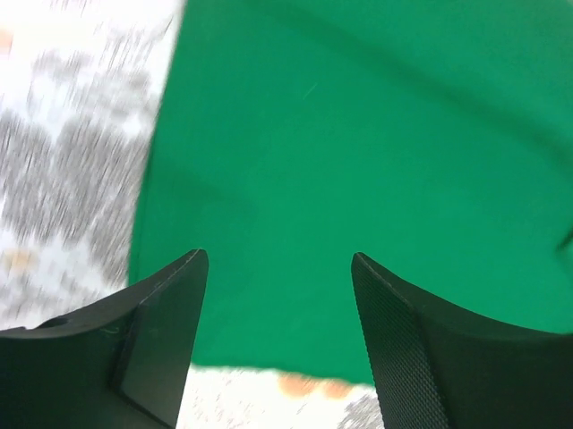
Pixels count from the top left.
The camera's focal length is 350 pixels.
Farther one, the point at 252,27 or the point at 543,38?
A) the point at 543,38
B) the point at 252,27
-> A
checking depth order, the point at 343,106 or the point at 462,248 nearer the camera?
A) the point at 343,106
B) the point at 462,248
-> A
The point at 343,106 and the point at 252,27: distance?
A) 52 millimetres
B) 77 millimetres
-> B
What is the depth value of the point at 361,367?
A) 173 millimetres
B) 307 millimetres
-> B
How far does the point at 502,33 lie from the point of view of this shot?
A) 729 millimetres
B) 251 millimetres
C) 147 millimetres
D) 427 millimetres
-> B
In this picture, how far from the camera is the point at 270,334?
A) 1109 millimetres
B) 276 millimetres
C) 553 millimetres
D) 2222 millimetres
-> B
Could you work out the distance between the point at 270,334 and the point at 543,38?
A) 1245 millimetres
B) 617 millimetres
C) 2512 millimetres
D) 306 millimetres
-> D
